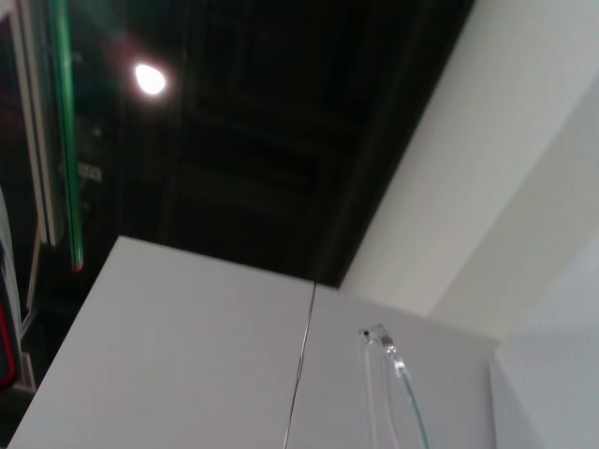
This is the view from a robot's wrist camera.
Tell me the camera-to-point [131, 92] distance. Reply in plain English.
2.62 m, roughly.

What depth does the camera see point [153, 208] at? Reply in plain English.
3.11 m.

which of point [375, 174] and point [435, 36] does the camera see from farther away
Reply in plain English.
Point [375, 174] is the more distant one.

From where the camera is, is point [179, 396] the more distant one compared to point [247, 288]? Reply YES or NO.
NO

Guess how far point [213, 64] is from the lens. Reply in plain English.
It's 2.43 m away.

